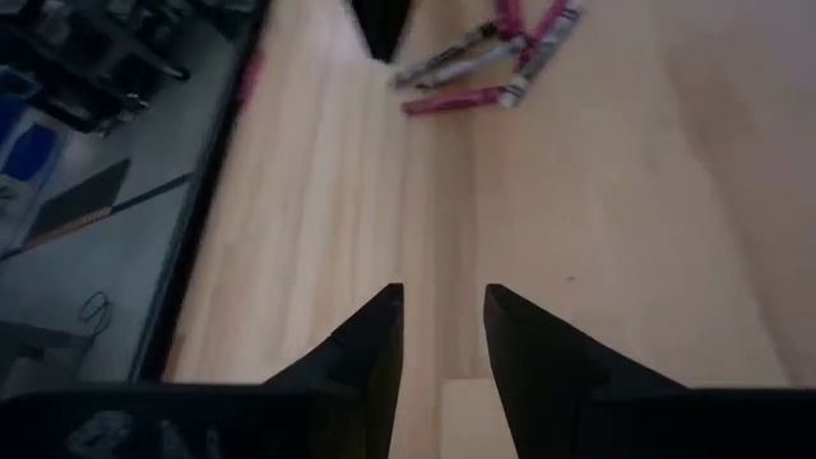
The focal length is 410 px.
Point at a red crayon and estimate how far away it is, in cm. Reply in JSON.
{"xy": [482, 96], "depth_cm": 26.8}
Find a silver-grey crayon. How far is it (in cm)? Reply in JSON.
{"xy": [511, 49], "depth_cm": 27.6}
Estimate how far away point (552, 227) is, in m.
0.210
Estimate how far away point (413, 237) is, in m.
0.254
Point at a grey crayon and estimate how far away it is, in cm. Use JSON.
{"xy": [482, 33], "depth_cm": 29.4}
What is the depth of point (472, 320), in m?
0.211
